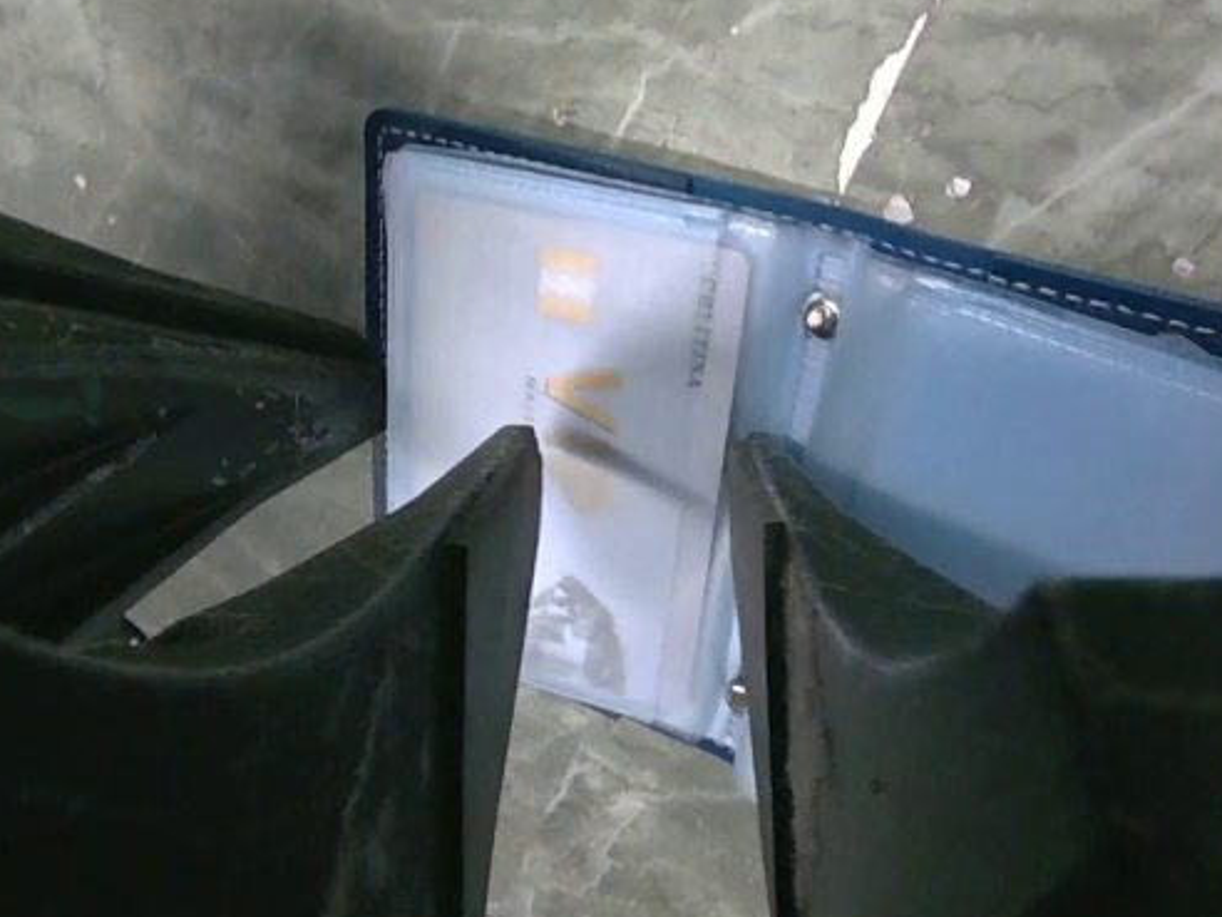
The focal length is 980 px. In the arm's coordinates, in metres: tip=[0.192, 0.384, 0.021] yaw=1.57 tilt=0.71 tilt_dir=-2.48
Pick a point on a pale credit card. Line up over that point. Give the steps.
Pale credit card: pixel (589, 331)
Going straight down, the gripper lands at: (665, 430)
Gap right in the picture ≈ -0.013 m
Gap up in the picture ≈ 0.015 m
Picture right, in the arm's axes = (cos(yaw), sin(yaw)) = (cos(1.57), sin(1.57)) = (0.001, 1.000)
Picture up, in the arm's axes = (-sin(yaw), cos(yaw)) = (-1.000, 0.001)
Move = gap right × picture right + gap up × picture up = -0.013 × (0.001, 1.000) + 0.015 × (-1.000, 0.001) = (-0.015, -0.013) m
Goal = tip + move = (0.192, 0.384) + (-0.015, -0.013) = (0.177, 0.371) m
Distance to move = √((-0.015)² + (-0.013)²) = 0.01985 m
Lined up before the move (within 0.02 m)? 0.01985 < 0.02, so yes
